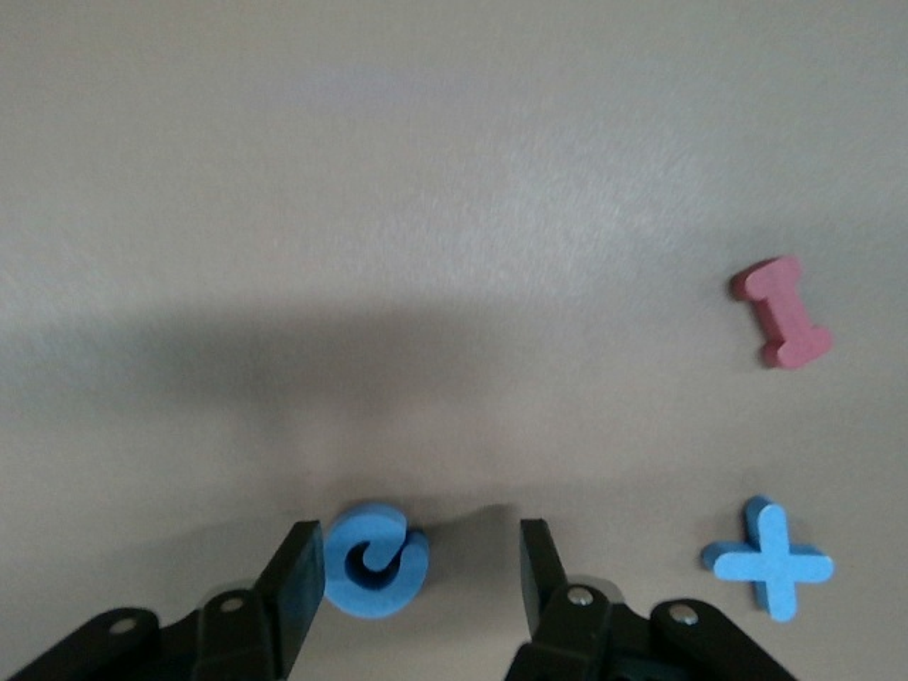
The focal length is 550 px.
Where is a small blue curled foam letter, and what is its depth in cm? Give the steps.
Location: (375, 558)
Opposite edges: (376, 502), (376, 617)
Size in pixels = 617 - 502 = 115 px
Real size ~ 3.2 cm
Distance = focal length * real size / size in pixels = 550 * 3.2 / 115 = 15.3 cm
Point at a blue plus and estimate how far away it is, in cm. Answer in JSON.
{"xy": [768, 559], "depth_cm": 16.5}
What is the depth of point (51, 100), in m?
0.15
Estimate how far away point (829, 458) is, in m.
0.17
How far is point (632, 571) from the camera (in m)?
0.17
